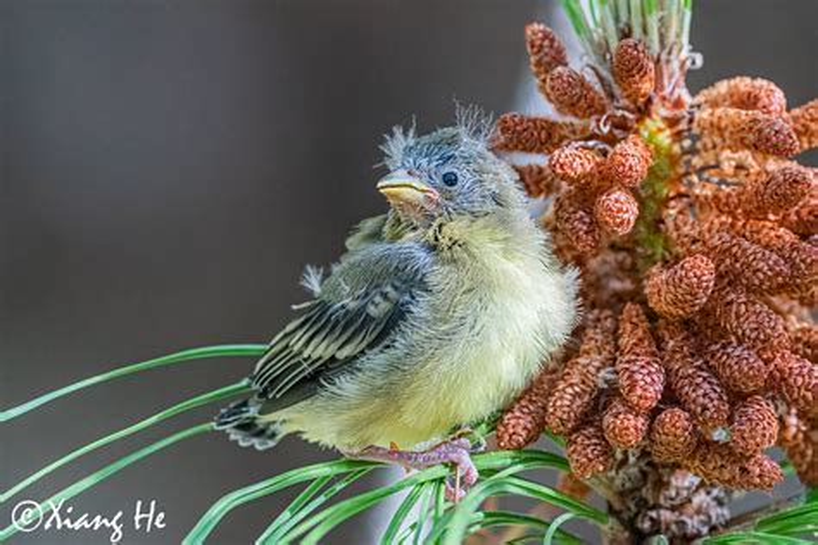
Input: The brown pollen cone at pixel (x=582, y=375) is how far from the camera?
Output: approx. 26.3 centimeters
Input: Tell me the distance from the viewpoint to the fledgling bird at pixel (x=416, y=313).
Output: approx. 29.9 centimeters
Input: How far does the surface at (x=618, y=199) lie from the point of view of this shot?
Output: approx. 26.0 centimeters
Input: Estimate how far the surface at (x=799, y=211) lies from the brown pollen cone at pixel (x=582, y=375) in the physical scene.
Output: approx. 4.6 centimeters
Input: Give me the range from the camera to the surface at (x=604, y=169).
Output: approx. 26.7 centimeters
